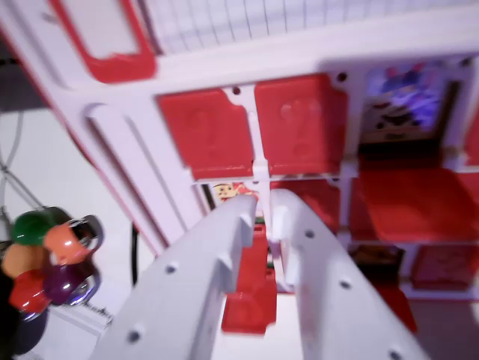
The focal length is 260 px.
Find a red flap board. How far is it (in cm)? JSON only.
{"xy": [301, 112], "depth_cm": 8.3}
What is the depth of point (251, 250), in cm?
11.9
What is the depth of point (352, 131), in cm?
8.5
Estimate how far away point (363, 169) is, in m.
0.089
